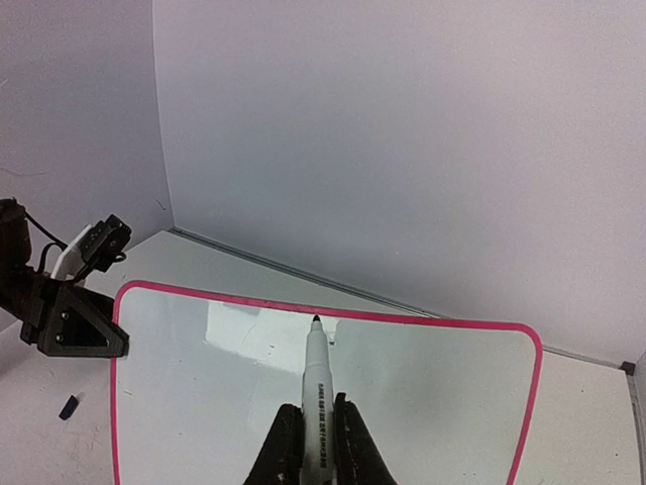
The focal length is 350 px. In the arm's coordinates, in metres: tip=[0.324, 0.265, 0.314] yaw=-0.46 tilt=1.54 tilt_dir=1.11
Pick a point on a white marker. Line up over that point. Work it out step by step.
White marker: pixel (317, 472)
Going straight down, the gripper lands at: (323, 417)
Gap right in the image ~ -0.001 m
Gap up in the image ~ -0.022 m
Image right, in the arm's axes = (cos(yaw), sin(yaw)) = (cos(-0.46), sin(-0.46)) = (0.896, -0.444)
Image up, in the arm's axes = (-sin(yaw), cos(yaw)) = (0.444, 0.896)
Move = gap right * image right + gap up * image up = -0.001 * (0.896, -0.444) + (-0.022) * (0.444, 0.896) = (-0.011, -0.019) m
New position = tip + move = (0.324, 0.265) + (-0.011, -0.019) = (0.313, 0.246) m
Distance to move = sqrt((-0.011)**2 + (-0.019)**2) = 0.022 m
Already lined up (within 0.02 m)? 0.022 >= 0.02, so no
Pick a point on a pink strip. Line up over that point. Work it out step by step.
Pink strip: pixel (467, 325)
Going straight down, the gripper lands at: (323, 417)
Gap right in the image ~ 0.104 m
Gap up in the image ~ 0.106 m
Image right, in the arm's axes = (cos(yaw), sin(yaw)) = (cos(-0.46), sin(-0.46)) = (0.896, -0.444)
Image up, in the arm's axes = (-sin(yaw), cos(yaw)) = (0.444, 0.896)
Move = gap right * image right + gap up * image up = 0.104 * (0.896, -0.444) + 0.106 * (0.444, 0.896) = (0.140, 0.049) m
New position = tip + move = (0.324, 0.265) + (0.140, 0.049) = (0.464, 0.314) m
Distance to move = sqrt(0.140**2 + 0.049**2) = 0.148 m
Already lined up (within 0.02 m)? 0.148 >= 0.02, so no
